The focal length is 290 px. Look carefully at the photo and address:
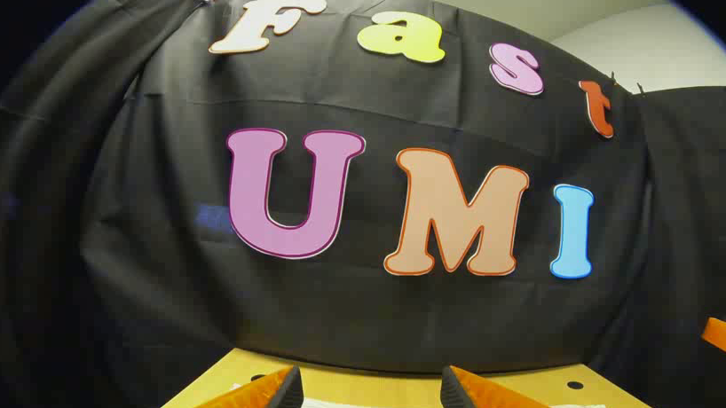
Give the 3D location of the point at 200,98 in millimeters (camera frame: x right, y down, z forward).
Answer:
(-439, -344, 636)

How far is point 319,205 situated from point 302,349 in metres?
0.403

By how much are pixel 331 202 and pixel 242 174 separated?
0.756 ft

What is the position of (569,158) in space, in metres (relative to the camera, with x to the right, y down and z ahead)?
(0.513, -0.156, 0.575)

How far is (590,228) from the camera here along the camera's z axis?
53.0 cm

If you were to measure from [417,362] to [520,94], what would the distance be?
0.821 m

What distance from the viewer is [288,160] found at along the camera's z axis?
24.59 inches

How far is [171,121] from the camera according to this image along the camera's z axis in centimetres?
63.2

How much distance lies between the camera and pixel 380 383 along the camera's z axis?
0.574 m

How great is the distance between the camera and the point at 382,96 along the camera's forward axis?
24.83 inches

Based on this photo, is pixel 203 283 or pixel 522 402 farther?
pixel 203 283

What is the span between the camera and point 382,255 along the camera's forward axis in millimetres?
594

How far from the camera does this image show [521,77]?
0.625m

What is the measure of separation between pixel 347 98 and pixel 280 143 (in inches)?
7.63

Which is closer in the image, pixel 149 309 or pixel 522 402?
pixel 522 402

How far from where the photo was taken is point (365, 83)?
633 mm

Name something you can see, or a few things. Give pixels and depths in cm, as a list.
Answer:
- yellow table (343,384): 55.9 cm

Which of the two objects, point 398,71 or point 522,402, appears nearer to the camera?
point 522,402
